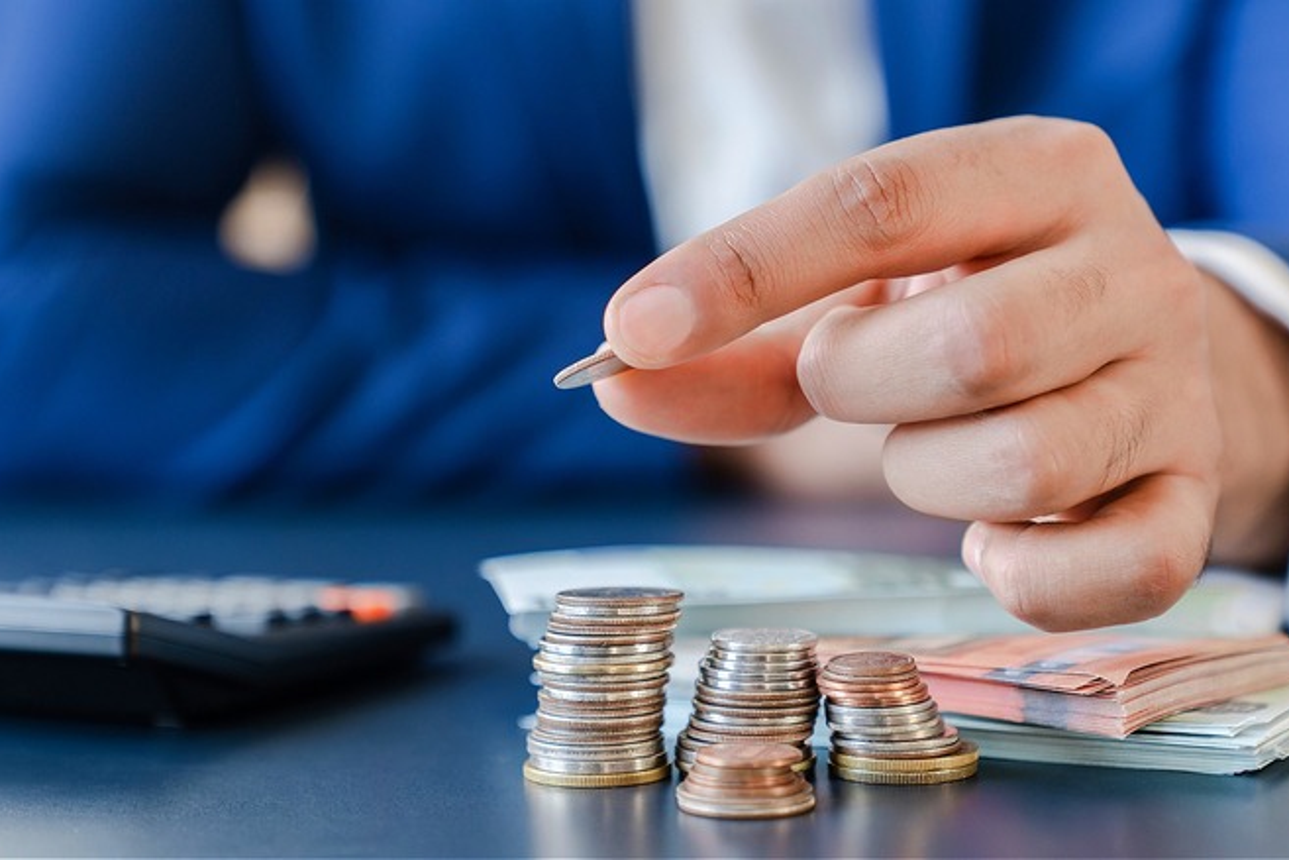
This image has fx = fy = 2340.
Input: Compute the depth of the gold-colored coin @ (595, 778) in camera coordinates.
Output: approx. 36.5 centimeters
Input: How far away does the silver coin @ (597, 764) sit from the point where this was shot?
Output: approx. 36.7 centimeters
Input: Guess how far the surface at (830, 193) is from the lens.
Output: approx. 41.4 centimeters
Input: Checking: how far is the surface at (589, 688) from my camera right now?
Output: approx. 38.1 centimeters
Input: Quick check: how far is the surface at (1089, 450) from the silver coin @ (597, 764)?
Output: approx. 10.9 centimeters
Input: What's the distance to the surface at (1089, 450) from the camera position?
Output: approx. 41.3 centimeters
